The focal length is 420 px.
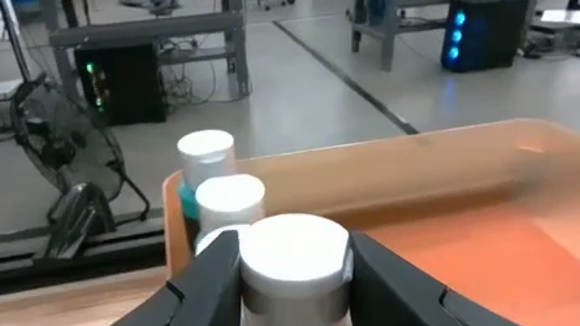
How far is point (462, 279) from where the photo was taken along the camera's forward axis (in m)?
0.26

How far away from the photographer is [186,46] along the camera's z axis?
126.44 inches

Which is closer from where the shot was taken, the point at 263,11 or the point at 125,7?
the point at 125,7

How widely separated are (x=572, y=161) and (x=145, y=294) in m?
0.28

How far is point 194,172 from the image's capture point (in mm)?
194

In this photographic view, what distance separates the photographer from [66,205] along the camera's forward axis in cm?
26.7

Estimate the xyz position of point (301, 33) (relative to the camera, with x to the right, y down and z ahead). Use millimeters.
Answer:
(102, -1342, 4469)

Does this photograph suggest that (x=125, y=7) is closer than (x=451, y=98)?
No

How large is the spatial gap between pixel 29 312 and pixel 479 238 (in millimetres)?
293

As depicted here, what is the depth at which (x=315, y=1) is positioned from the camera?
17.784ft

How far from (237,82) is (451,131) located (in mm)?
2913

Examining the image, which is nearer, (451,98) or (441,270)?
(441,270)

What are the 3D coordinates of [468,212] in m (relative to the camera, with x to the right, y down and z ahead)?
(0.129, 0.036, 0.317)

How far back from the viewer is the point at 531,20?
331.2 centimetres

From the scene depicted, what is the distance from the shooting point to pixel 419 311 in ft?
0.22

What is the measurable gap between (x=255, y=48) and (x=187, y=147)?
12.993 feet

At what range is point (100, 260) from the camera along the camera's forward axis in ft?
0.84
